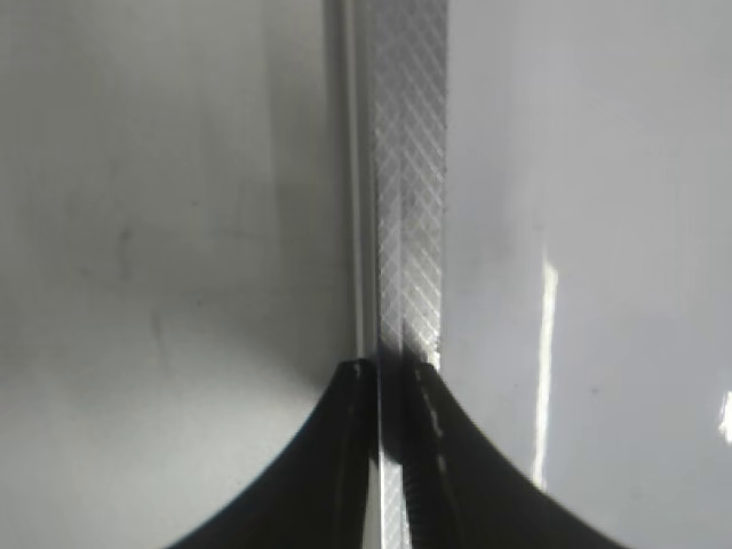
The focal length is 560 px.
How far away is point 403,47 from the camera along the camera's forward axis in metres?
0.097

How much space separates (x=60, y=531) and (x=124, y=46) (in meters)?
0.093

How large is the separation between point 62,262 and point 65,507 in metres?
0.050

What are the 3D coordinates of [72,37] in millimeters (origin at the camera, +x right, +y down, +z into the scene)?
(-46, -34, 88)

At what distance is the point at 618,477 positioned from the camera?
15.1 centimetres

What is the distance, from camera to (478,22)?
10.1cm

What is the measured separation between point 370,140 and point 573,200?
4.7cm

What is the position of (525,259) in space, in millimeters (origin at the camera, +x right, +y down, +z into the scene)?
(34, 1, 120)

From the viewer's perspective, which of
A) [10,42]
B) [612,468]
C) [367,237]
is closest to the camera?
[10,42]

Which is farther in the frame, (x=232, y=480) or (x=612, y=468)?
(x=612, y=468)

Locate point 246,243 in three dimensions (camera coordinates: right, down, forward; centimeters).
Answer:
(-2.3, -0.2, 10.6)

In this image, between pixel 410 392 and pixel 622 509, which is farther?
pixel 622 509

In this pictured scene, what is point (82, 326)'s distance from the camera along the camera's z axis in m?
0.101

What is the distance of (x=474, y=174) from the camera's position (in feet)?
0.361

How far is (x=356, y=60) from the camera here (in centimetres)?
10.0

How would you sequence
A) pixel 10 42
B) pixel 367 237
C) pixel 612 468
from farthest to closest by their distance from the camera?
pixel 612 468, pixel 367 237, pixel 10 42

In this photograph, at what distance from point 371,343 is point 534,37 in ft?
0.219

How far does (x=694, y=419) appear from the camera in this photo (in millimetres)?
154

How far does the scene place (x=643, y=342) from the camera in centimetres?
13.8

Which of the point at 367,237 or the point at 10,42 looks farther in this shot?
the point at 367,237

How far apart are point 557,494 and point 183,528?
9.4cm

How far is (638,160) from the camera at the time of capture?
4.80 inches

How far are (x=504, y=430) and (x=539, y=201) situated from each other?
0.056 metres
